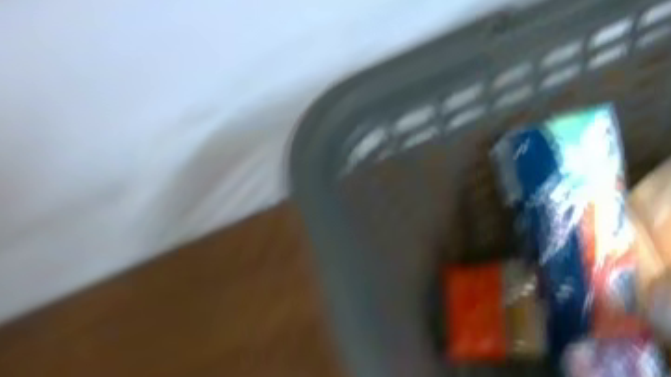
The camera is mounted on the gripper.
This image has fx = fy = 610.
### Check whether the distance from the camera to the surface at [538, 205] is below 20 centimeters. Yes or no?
No.

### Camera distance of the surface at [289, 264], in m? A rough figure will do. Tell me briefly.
From the viewpoint of this photo, the surface at [289, 264] is 0.67 meters away.

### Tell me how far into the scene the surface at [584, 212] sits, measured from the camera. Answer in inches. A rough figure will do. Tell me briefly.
The depth of the surface at [584, 212] is 17 inches.

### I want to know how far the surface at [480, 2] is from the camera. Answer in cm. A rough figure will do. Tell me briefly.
Measured from the camera, the surface at [480, 2] is 56 centimeters away.

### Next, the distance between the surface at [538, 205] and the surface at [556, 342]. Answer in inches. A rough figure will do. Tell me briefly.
The estimated distance from the surface at [556, 342] to the surface at [538, 205] is 4 inches.

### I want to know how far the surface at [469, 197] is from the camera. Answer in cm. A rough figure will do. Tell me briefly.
The surface at [469, 197] is at a depth of 51 centimeters.

